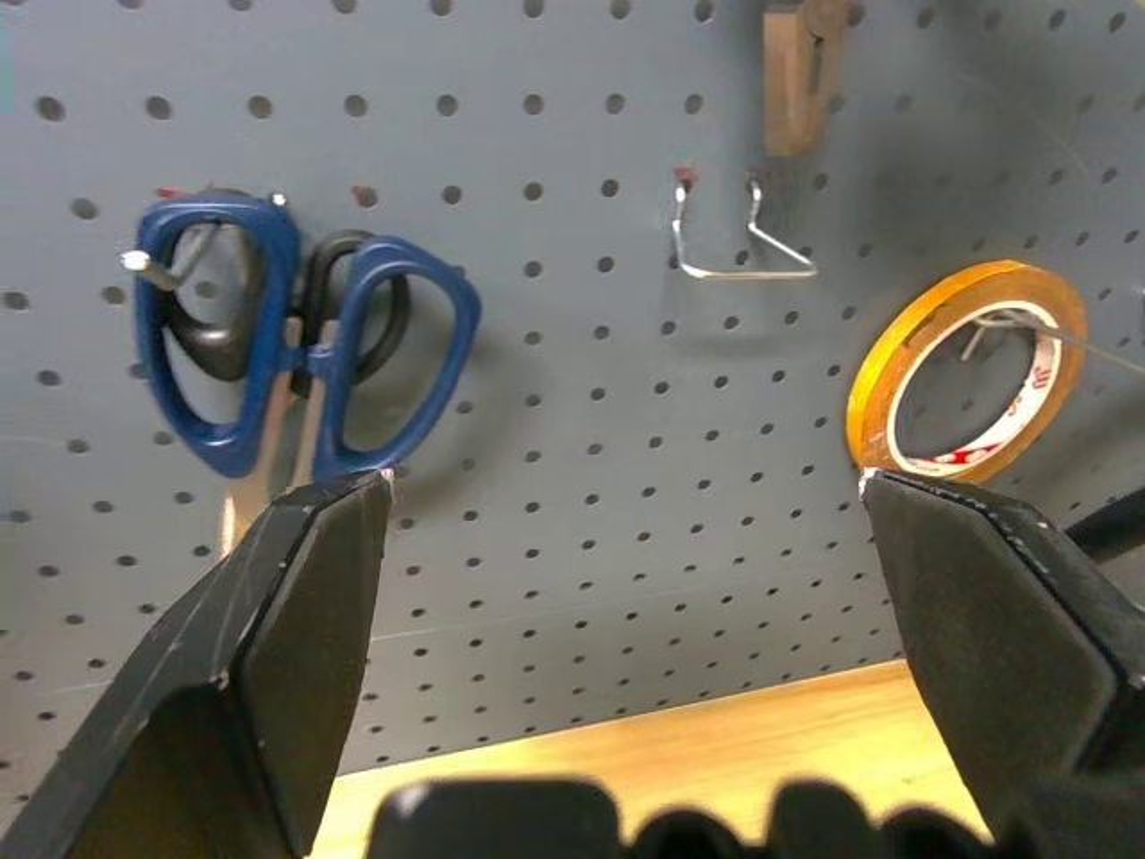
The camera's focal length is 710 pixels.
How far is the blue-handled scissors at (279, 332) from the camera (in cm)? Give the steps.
Actual size: about 8.9 cm
Edge pixels: (151, 379), (455, 270)
Size in the image = sqrt((455 - 151)^2 + (379 - 270)^2) = 323 px
Depth = focal length * actual size / size in the image = 710 * 8.9 / 323 = 19.6 cm
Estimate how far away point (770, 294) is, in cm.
25.2
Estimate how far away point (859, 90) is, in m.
0.218
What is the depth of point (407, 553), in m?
0.276
